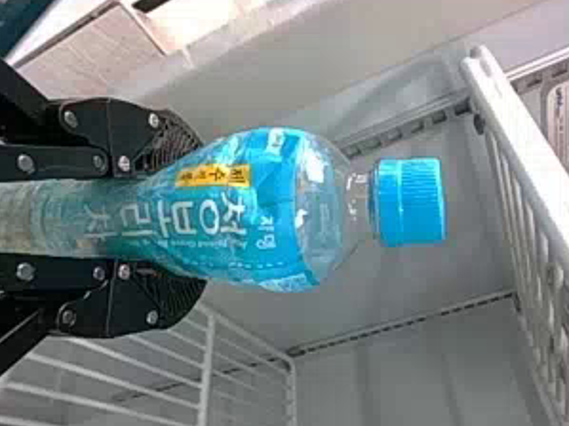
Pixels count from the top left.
Relative to the camera, is pixel (168, 257) farther off than pixel (292, 16)? True or false? false
Give me the range from the camera to pixel (528, 23). I need it in inches. A rough figure will do. Reply in plain English. The distance between the lens and pixel (528, 23) is 8 in.
Which is nearer to the camera, would you say: pixel (491, 288) or pixel (470, 8)? Reply in plain English. Between pixel (491, 288) and pixel (470, 8), the lens is nearest to pixel (470, 8).
camera distance: pixel (290, 105) less than pixel (472, 396)? True or false? true
Estimate how far pixel (290, 105) lies from pixel (491, 288) in the physical scene. I need it in inches. A rough figure will do. Reply in plain English. Between pixel (491, 288) and pixel (290, 105), the distance is 12 in.
